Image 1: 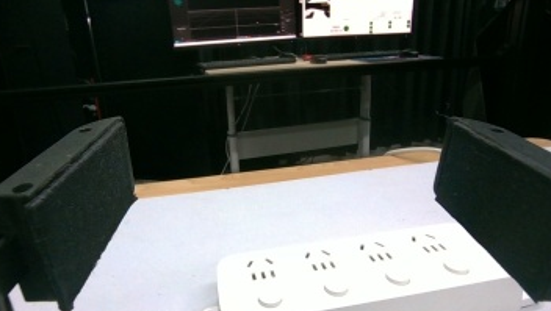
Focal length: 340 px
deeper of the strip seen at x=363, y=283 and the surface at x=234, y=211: surface at x=234, y=211
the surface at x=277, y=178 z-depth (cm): 49
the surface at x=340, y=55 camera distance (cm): 171
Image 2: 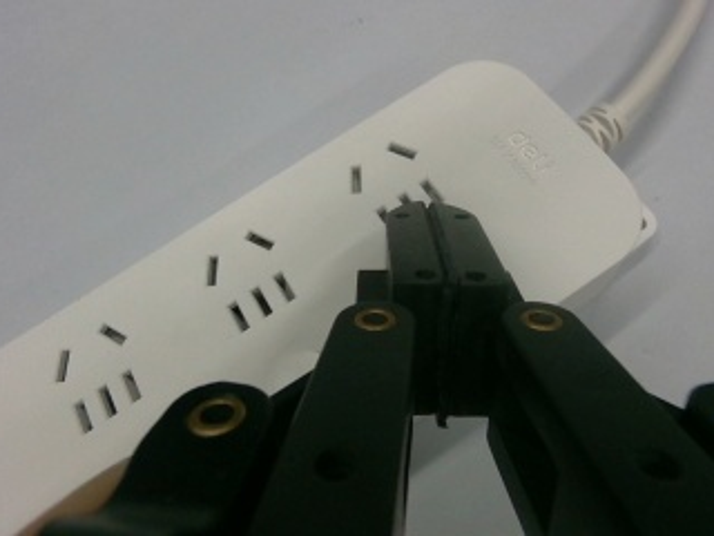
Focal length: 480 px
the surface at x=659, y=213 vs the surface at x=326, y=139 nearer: surface at x=659, y=213
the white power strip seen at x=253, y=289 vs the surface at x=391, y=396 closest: surface at x=391, y=396
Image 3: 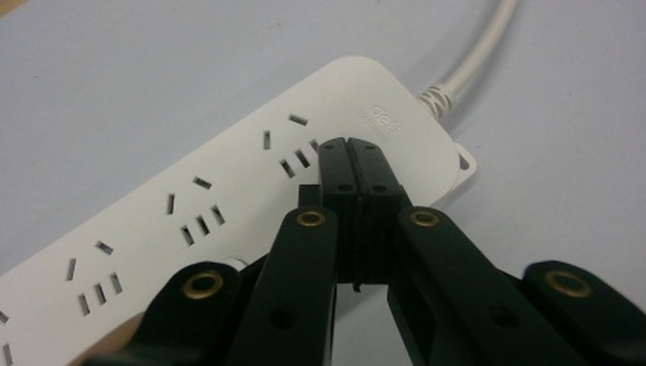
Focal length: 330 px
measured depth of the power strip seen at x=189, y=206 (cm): 12
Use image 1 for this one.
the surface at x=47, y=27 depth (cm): 121
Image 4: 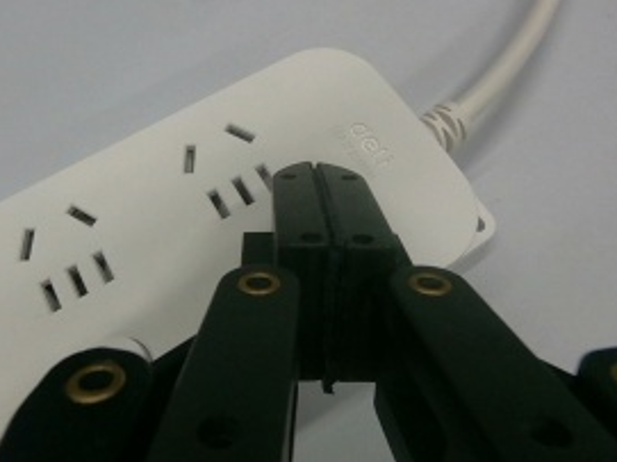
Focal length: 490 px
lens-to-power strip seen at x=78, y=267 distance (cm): 11
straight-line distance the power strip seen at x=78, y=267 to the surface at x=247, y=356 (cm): 6
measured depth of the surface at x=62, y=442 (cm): 5
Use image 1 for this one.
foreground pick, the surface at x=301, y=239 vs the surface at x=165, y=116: surface at x=301, y=239
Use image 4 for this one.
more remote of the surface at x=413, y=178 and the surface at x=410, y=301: surface at x=413, y=178
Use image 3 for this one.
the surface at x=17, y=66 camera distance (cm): 20
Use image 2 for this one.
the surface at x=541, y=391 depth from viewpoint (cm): 6
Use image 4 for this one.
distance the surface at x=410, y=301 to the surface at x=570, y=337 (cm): 8
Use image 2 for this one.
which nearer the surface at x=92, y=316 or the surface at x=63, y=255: surface at x=92, y=316
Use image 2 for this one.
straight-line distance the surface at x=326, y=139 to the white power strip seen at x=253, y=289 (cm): 7
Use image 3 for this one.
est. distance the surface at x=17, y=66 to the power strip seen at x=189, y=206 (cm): 18
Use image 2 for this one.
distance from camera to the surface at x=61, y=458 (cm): 11
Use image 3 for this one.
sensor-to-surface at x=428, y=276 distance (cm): 6
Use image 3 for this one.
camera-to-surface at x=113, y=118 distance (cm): 18
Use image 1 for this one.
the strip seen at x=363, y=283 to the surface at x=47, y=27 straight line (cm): 147
